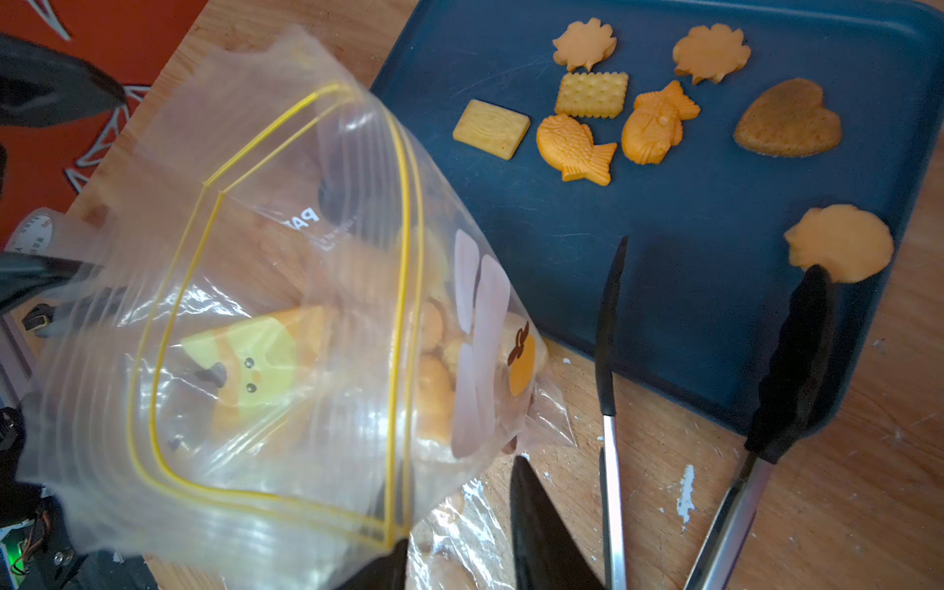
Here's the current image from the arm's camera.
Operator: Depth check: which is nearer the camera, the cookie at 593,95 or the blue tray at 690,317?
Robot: The blue tray
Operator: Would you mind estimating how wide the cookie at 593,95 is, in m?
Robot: Approx. 0.034 meters
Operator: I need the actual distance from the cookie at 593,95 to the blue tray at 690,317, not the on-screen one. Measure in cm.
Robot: Approx. 16.3 centimeters
